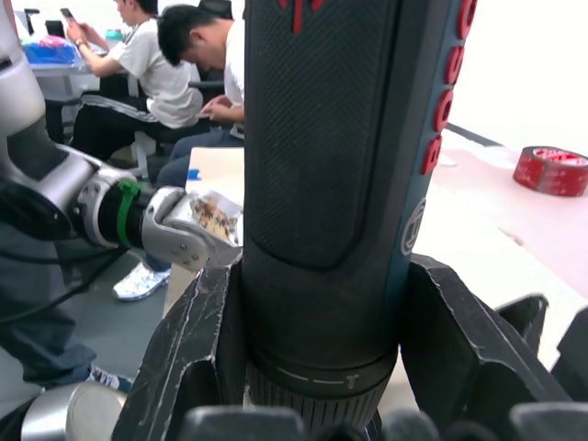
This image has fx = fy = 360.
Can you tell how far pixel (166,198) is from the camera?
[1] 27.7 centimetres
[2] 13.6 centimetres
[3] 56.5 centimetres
1
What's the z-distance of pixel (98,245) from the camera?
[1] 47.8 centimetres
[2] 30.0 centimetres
2
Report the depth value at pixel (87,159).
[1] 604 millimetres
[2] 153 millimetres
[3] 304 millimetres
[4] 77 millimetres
3
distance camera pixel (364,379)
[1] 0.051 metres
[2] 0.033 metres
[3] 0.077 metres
3
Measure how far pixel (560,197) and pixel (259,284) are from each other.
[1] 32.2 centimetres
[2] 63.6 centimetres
2
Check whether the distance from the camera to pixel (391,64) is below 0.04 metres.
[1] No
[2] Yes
1
